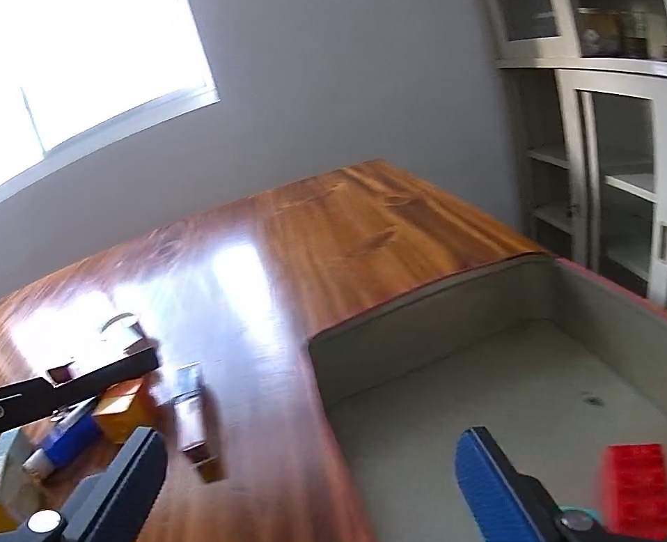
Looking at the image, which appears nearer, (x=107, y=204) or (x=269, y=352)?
(x=269, y=352)

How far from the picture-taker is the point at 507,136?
147.5cm

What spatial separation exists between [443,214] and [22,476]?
0.520 m

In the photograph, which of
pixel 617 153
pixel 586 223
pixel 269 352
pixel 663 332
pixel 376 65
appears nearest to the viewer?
pixel 663 332

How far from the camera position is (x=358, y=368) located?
26.0cm

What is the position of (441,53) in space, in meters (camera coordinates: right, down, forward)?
(0.377, -0.762, 1.325)

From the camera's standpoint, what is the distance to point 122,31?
119.3cm

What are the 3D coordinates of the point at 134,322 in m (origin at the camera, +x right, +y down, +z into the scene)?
(-0.210, 0.051, 0.418)

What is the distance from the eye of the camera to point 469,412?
0.765 ft

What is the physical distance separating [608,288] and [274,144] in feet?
4.171

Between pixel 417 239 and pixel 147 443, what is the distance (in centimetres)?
41.1

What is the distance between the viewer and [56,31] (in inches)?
44.55

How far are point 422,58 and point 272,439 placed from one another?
4.609 feet

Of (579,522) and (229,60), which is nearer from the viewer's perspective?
(579,522)

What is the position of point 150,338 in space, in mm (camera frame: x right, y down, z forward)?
(-193, 68, 421)

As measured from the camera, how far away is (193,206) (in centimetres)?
139.3

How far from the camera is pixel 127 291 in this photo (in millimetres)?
572

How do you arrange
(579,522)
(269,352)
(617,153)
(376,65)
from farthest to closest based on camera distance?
1. (376,65)
2. (617,153)
3. (269,352)
4. (579,522)

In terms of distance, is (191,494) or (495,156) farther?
(495,156)

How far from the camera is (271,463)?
0.774 feet

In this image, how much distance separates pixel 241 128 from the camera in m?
1.328

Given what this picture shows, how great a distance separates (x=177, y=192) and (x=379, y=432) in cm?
130.7

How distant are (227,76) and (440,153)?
0.771 m
